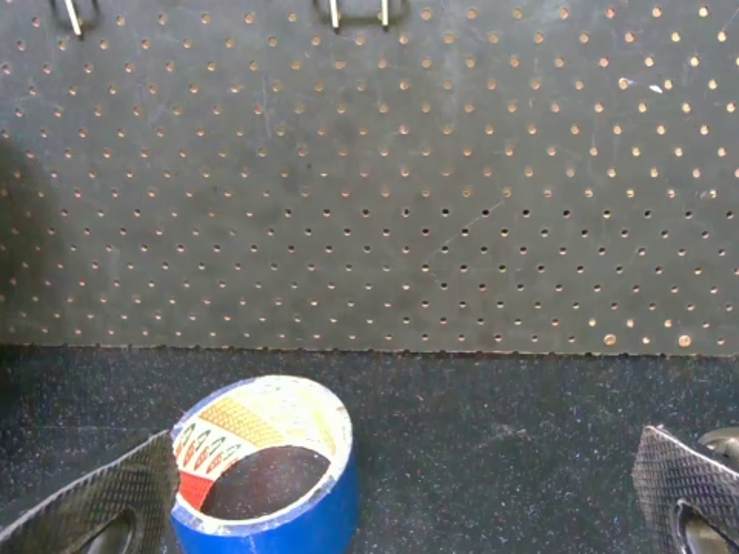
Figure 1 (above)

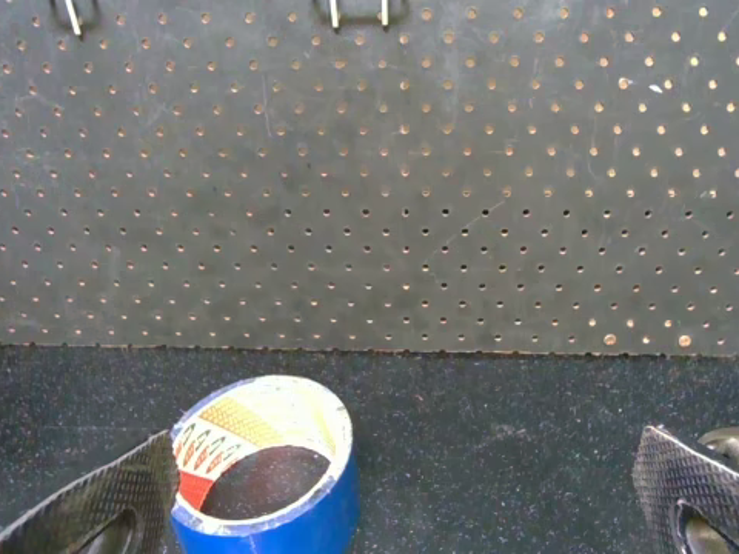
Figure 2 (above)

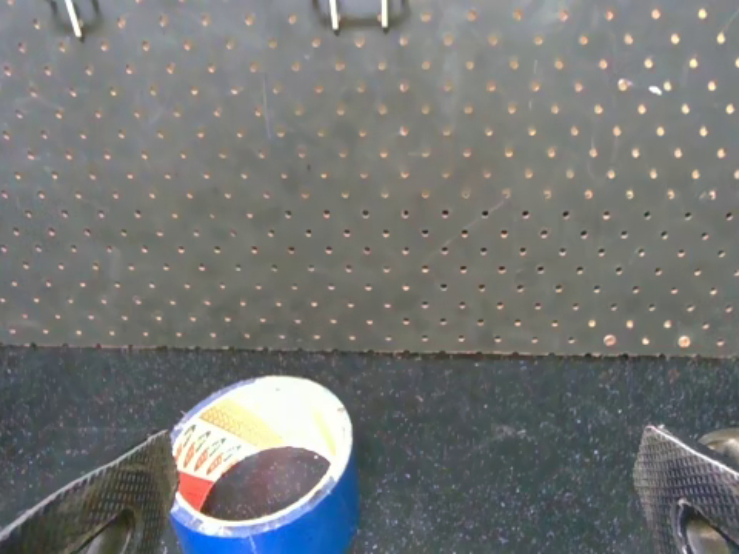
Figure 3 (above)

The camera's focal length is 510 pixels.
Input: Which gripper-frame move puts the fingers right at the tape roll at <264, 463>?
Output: 8.3 cm to the left, 15.1 cm down, 12.6 cm forward.
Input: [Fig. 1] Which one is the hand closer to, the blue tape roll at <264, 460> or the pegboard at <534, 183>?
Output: The blue tape roll.
